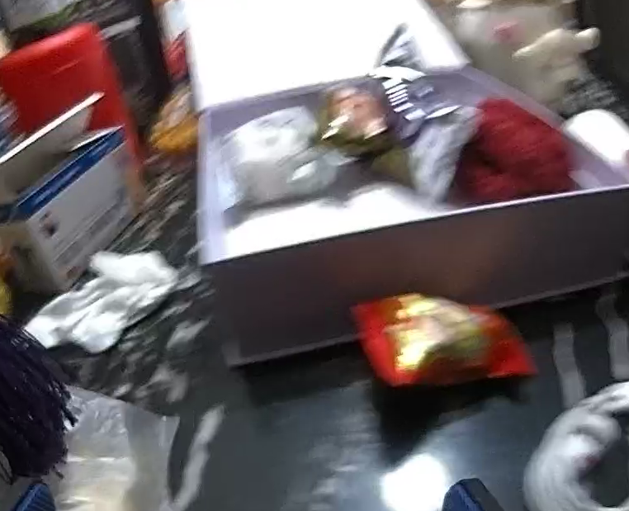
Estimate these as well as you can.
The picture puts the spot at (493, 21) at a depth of 37.5 cm.
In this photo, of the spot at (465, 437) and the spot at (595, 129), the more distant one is the spot at (595, 129).
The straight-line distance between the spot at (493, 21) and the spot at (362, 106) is 15.1 cm.
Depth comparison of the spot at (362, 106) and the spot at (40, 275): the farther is the spot at (362, 106).
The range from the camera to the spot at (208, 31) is 43.9 cm.
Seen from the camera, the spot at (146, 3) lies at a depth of 44.2 cm.
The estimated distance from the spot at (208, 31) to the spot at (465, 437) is 41.0 cm.
